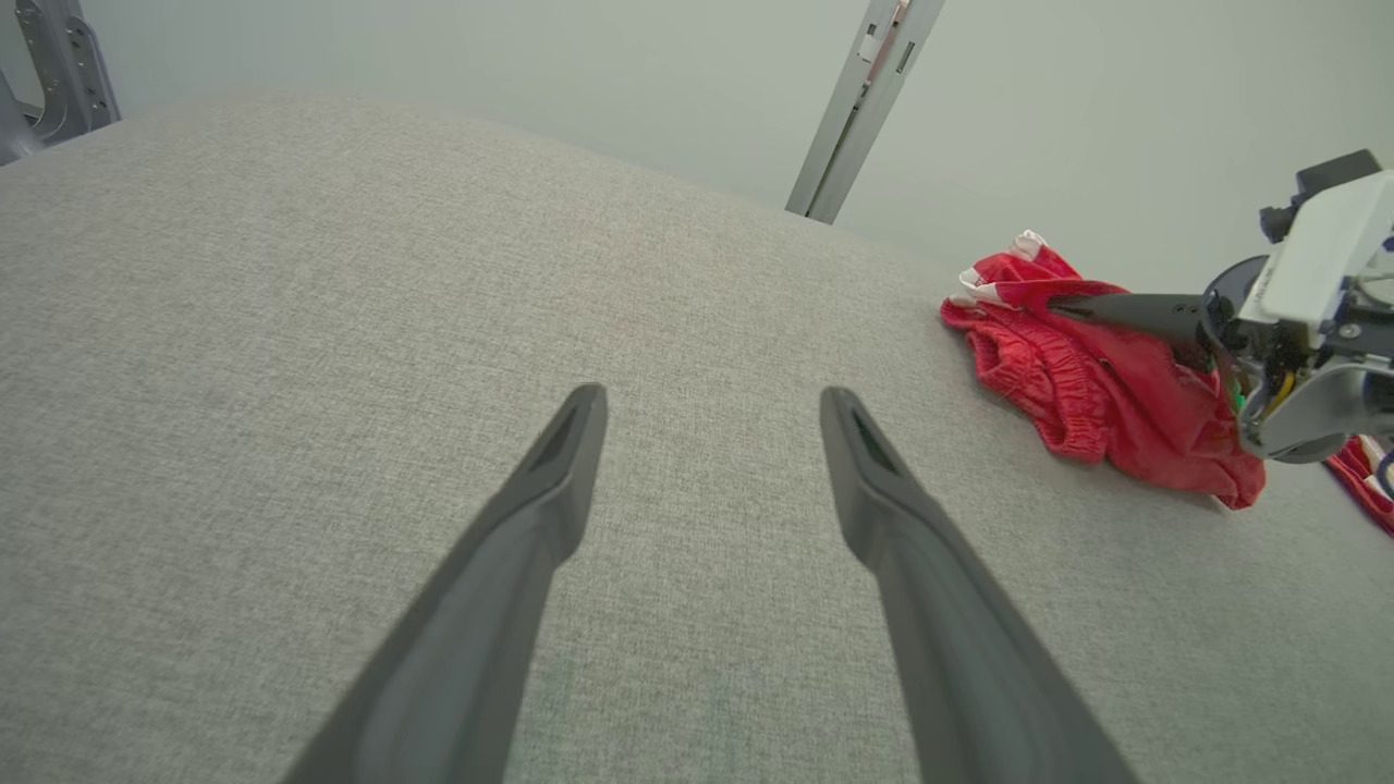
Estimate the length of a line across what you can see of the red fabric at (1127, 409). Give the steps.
True size ≈ 20.1 cm
Endpoints: (977, 264), (1230, 508)
Size in the image = √((1230 − 977)² + (508 − 264)²) = 351 px
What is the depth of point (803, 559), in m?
0.197
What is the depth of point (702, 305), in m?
0.288
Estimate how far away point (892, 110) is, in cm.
67.2
